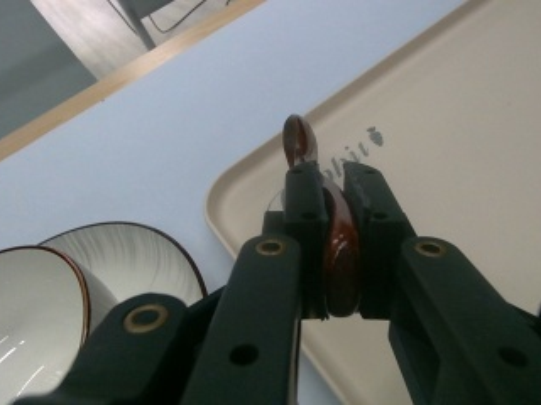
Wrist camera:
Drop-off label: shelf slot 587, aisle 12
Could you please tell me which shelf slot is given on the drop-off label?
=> Shelf slot 587
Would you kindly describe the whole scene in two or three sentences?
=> A dark gripper holds a glossy brown spoon over a beige tray with some grey lettering and a small printed motif on it. To the left, two pale pieces of crockery with brown rims sit on a light blue-white table with a wooden edge. Beyond the table, part of the floor and a grey furniture leg can be seen.
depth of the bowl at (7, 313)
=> ~18.3 centimeters
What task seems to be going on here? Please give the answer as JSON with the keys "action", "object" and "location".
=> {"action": "moving or placing", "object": "brown spoon", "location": "over the beige tray"}
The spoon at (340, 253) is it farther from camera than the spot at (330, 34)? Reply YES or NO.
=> NO
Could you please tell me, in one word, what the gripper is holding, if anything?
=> Spoon
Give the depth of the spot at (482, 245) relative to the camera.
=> ~17.8 centimeters
